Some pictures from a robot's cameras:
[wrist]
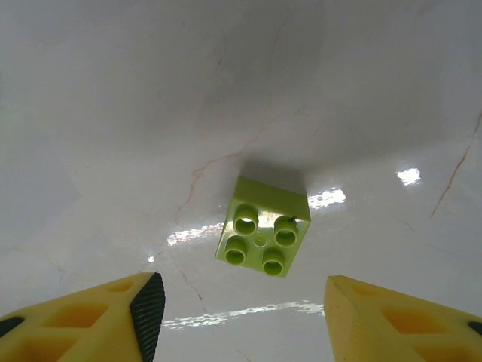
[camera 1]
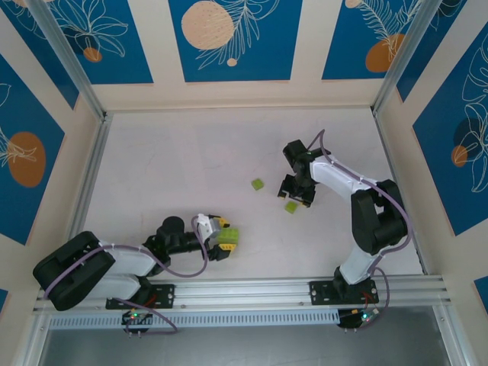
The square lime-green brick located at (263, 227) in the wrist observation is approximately 0.031 m in width.
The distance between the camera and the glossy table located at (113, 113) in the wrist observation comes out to 0.123 m.
